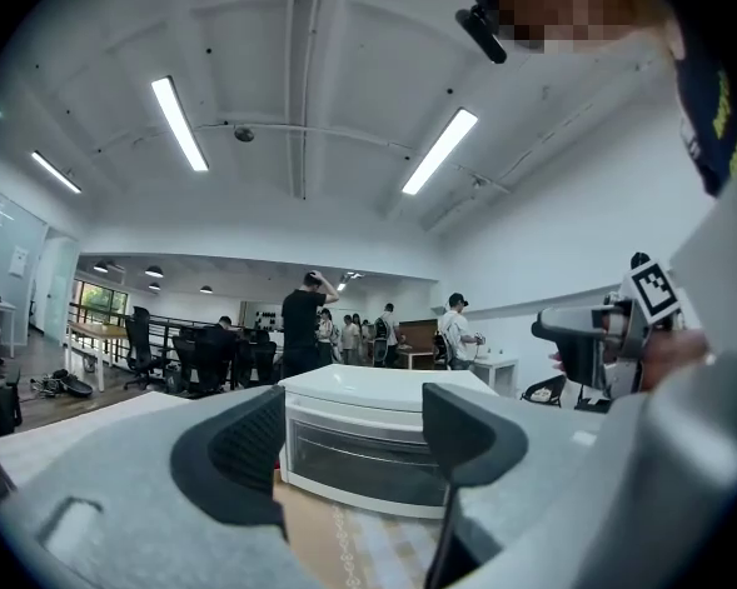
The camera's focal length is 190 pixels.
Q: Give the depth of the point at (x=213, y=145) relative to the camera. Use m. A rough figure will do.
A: 1.79 metres.
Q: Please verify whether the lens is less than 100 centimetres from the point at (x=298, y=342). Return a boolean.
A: False
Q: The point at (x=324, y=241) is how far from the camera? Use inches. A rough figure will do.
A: 119 inches.
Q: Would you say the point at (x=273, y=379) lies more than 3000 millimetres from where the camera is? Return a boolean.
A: False
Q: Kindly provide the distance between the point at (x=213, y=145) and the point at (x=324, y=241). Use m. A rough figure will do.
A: 2.33 metres.
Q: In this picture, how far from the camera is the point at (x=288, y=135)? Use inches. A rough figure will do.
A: 71 inches.
